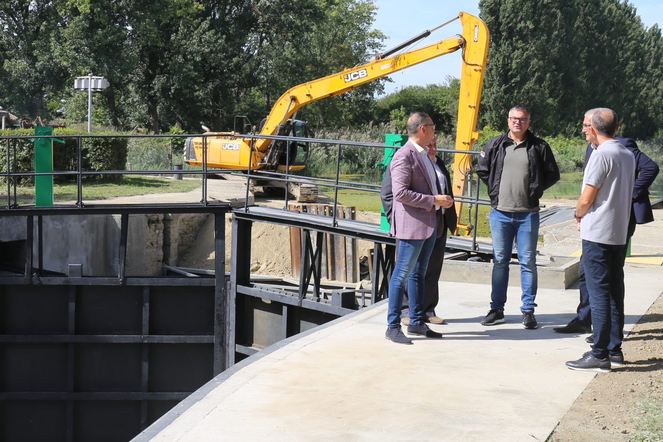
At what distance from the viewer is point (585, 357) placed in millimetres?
5995

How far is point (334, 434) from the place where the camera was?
4.54m

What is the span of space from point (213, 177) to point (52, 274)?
10.6 meters

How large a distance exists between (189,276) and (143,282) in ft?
9.05

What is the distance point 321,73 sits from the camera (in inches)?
2179

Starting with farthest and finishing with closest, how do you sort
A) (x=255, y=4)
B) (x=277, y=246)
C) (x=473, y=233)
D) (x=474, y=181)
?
1. (x=255, y=4)
2. (x=277, y=246)
3. (x=474, y=181)
4. (x=473, y=233)

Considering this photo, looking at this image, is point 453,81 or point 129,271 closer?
point 129,271

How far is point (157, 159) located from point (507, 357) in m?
20.2

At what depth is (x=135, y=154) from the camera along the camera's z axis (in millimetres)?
25258

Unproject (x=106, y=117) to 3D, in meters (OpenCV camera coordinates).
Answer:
(-12.32, -5.64, 42.06)

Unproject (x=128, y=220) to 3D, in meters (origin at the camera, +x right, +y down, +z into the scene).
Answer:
(-3.54, -0.01, 13.48)

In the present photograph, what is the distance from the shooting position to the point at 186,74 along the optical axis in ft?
130

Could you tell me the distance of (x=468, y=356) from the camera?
630 cm

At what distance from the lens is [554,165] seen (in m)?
7.15

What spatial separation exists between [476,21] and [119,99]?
31.4 metres

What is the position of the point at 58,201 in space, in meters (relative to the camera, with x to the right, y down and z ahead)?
(-5.80, -0.40, 16.26)

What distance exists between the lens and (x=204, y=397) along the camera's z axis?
5.14 m

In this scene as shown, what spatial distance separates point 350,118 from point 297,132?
128ft

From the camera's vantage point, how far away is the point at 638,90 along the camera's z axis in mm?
64678

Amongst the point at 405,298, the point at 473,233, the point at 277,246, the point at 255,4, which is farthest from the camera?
the point at 255,4

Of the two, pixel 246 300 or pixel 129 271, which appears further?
pixel 129 271

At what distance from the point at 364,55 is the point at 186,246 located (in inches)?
1939

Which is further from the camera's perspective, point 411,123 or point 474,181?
point 474,181
